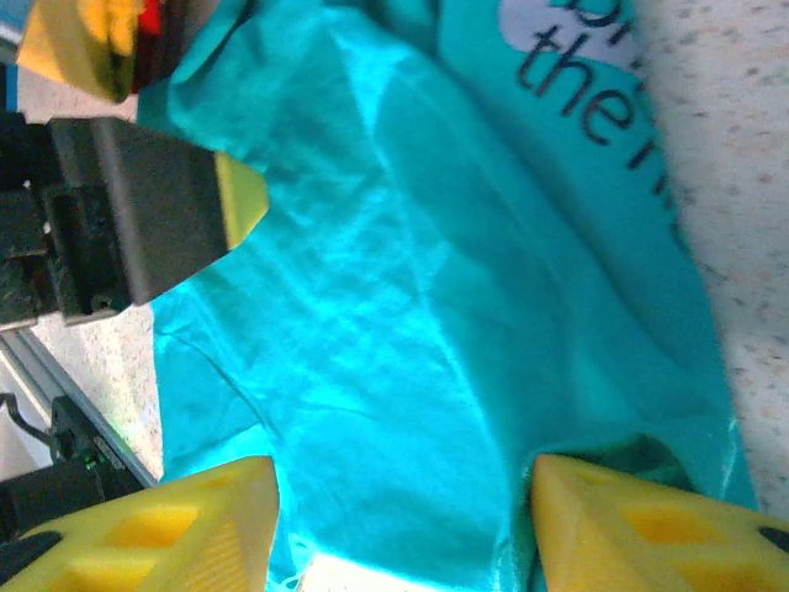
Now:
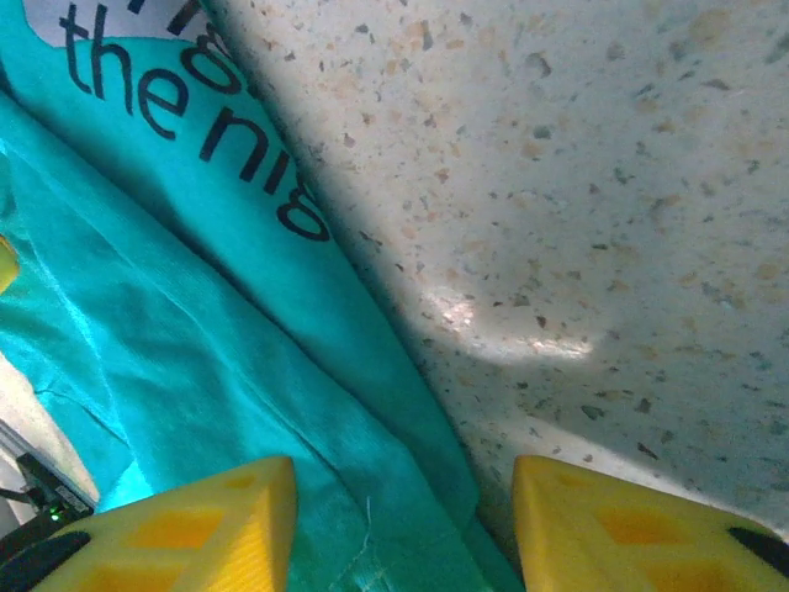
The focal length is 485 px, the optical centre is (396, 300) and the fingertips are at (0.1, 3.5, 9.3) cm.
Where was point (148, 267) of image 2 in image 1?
[542, 233]
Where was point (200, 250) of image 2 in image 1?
[586, 237]
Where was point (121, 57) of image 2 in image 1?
[585, 74]
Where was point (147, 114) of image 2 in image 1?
[584, 119]
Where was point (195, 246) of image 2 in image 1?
[581, 229]
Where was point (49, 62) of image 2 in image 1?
[500, 57]
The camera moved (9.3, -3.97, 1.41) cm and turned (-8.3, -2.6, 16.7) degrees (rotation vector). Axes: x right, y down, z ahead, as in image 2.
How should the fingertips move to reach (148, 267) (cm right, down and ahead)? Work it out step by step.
Match in image 1: (542, 233)
Lens distortion: small
With the camera's turn undone = (542, 233) rotated by (8.3, 2.6, -16.7) degrees = (535, 114)
Parallax in x = 535 - 148 = 387 px
Pixels from centre = 535 - 396 = 139 px
Depth = (focal length * move right - pixels from centre * move ahead) / parallax = (485 * 9.3 - 139 * 1.41) / 387 = (4510.5 - 195.99) / 387 = 4314.51 / 387 = 11.1 cm
Right of the camera = (x - centre x) * depth / focal length = (148 - 396) * 11.1 / 485 = -5.7 cm
Down from the camera = (y - centre y) * depth / focal length = (267 - 300) * 11.1 / 485 = -0.8 cm
Offset = (right, down, depth) - fingertips = (-5.7, -0.8, 11.1) - (0.1, 3.5, 9.3) = (-5.8, -4.3, 1.8) cm
Between the fingers? no
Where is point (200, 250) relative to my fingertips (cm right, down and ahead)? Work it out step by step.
Match in image 1: (586, 237)
Lens distortion: small
With the camera's turn undone = (586, 237) rotated by (8.3, 2.6, -16.7) degrees = (581, 104)
Parallax in x = 581 - 200 = 381 px
Pixels from centre = 581 - 396 = 185 px
Depth = (focal length * move right - pixels from centre * move ahead) / parallax = (485 * 9.3 - 185 * 1.41) / 381 = (4510.5 - 260.85) / 381 = 4249.65 / 381 = 11.2 cm
Right of the camera = (x - centre x) * depth / focal length = (200 - 396) * 11.2 / 485 = -4.5 cm
Down from the camera = (y - centre y) * depth / focal length = (250 - 300) * 11.2 / 485 = -1.2 cm
Offset = (right, down, depth) - fingertips = (-4.5, -1.2, 11.2) - (0.1, 3.5, 9.3) = (-4.6, -4.7, 1.9) cm
Between the fingers? no
